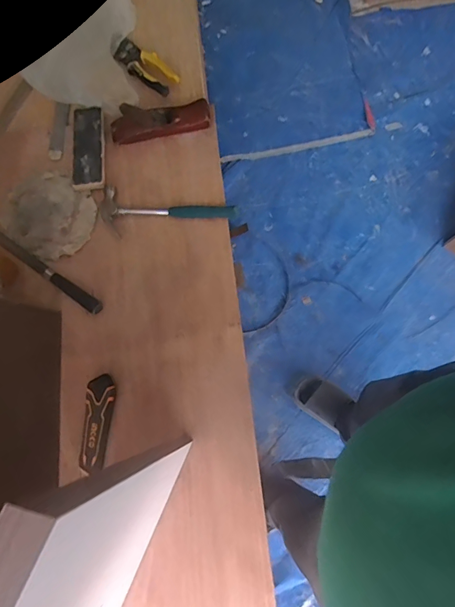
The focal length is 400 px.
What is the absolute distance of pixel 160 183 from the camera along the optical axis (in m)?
0.771

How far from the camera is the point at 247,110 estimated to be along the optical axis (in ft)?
4.997

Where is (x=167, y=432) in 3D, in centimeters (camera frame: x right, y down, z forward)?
(-9.9, 21.3, 66.7)

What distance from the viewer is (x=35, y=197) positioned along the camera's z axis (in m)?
0.778

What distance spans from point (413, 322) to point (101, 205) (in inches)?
40.21

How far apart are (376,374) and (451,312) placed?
32.9 centimetres

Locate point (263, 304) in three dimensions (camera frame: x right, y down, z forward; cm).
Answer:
(12.0, 0.4, 132.6)

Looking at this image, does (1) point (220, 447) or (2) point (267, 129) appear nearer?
(1) point (220, 447)

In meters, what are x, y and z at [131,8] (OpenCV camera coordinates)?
(-0.200, -0.616, 0.844)

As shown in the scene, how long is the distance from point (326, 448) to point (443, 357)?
1.512 ft

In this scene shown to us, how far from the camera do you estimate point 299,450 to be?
1209mm

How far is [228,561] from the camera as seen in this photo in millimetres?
616

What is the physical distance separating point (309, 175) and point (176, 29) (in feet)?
2.311

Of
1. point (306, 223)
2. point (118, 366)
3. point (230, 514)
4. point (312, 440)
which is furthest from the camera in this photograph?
point (306, 223)

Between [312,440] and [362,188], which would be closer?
[312,440]

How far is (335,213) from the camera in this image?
1381 millimetres

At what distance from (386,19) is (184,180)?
4.526 feet

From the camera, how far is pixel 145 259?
74.6 cm

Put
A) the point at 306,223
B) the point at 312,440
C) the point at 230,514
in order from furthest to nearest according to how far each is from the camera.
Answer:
the point at 306,223, the point at 312,440, the point at 230,514

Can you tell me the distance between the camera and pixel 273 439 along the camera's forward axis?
1.226 meters

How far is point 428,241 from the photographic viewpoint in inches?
53.09

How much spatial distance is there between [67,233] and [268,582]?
2.212 ft

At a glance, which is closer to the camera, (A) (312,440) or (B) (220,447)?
(B) (220,447)
